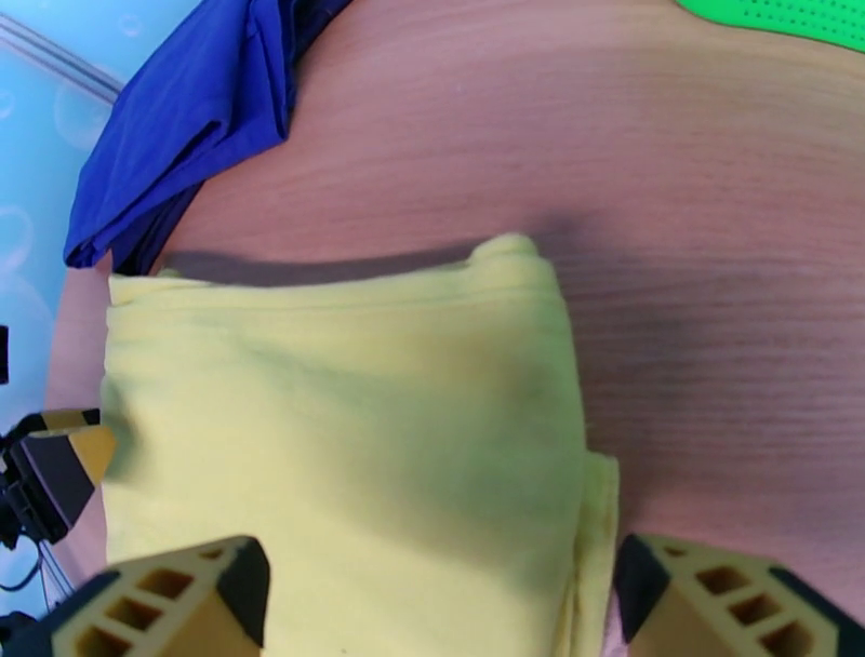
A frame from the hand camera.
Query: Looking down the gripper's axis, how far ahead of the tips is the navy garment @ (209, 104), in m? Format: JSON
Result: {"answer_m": 0.221}
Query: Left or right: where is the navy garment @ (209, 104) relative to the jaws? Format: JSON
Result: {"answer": "left"}
